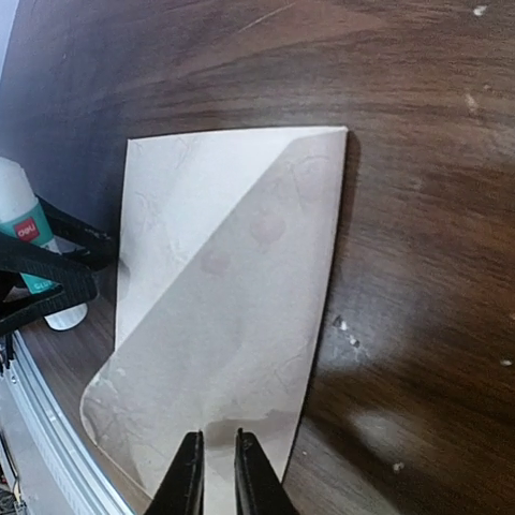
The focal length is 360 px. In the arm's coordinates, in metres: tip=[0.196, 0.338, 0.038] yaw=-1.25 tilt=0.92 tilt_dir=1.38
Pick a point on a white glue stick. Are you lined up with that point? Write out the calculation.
White glue stick: pixel (13, 204)
Going straight down, the gripper lands at: (267, 426)
Gap right in the image ≈ -0.091 m
Gap up in the image ≈ 0.076 m
Image right, in the arm's axes = (cos(yaw), sin(yaw)) = (cos(-1.25), sin(-1.25)) = (0.315, -0.949)
Image up, in the arm's axes = (-sin(yaw), cos(yaw)) = (0.949, 0.315)
Move = gap right * image right + gap up * image up = -0.091 * (0.315, -0.949) + 0.076 * (0.949, 0.315) = (0.043, 0.110) m
Target = tip + move = (0.196, 0.338) + (0.043, 0.110) = (0.239, 0.448) m
Length of the move = sqrt(0.043^2 + 0.110^2) = 0.118 m
Lined up (within 0.02 m)? 0.118 >= 0.02, so no
